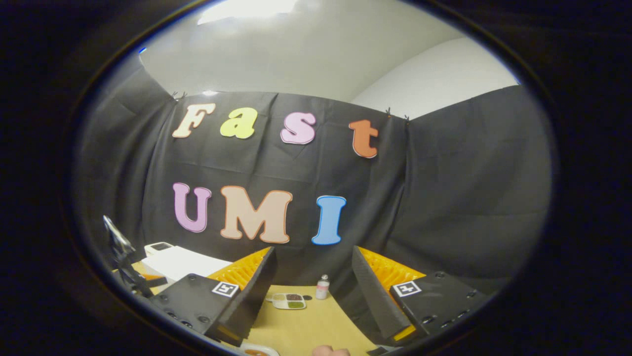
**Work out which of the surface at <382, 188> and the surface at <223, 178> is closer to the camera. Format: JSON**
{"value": "surface at <223, 178>"}

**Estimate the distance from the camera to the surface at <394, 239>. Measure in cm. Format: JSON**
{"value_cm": 78.7}

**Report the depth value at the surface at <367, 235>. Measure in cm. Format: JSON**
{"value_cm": 82.1}

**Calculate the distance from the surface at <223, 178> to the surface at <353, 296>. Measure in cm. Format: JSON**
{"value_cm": 117.4}

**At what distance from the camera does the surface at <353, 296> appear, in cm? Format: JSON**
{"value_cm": 78.4}

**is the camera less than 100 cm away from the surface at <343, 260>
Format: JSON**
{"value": true}

